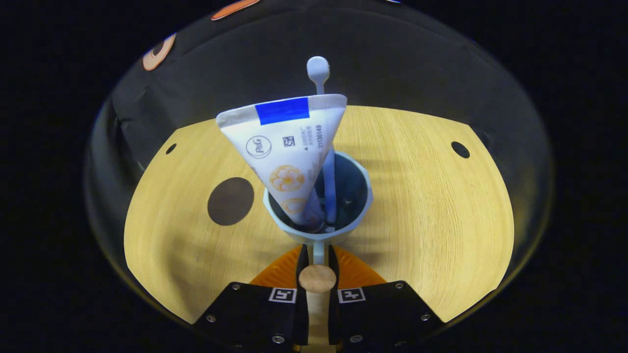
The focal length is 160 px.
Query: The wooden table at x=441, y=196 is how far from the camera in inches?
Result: ~7.5 in
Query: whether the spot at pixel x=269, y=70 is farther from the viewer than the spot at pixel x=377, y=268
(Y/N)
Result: Y
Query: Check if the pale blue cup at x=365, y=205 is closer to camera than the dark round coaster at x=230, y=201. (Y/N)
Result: Y
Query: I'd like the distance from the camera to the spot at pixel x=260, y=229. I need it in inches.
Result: ~7.8 in
